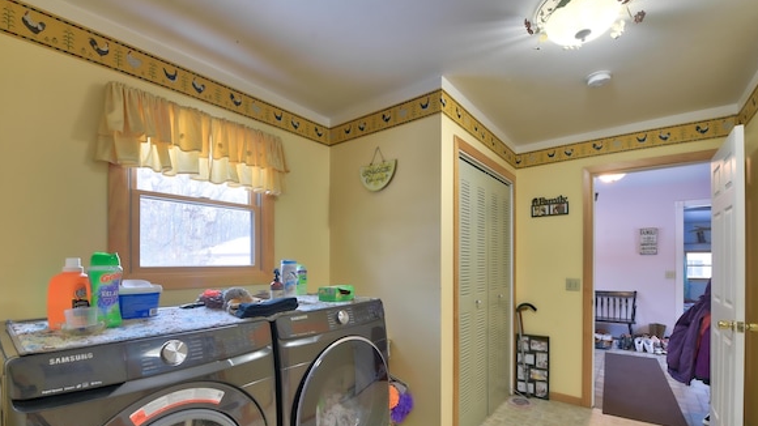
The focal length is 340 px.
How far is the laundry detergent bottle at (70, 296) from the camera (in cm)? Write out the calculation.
Endpoints: (78, 257), (51, 330)
Actual span ≈ 23.6 cm
Span in pixels = √((78 − 51)² + (330 − 257)²) = 78 px
Depth = focal length × actual span / span in pixels = 340 × 23.6 / 78 = 102.9 cm
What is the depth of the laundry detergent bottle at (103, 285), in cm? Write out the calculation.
Endpoints: (105, 252), (105, 326)
Actual span ≈ 23.9 cm
Span in pixels = 326 − 252 = 74 px
Depth = focal length × actual span / span in pixels = 340 × 23.9 / 74 = 109.8 cm
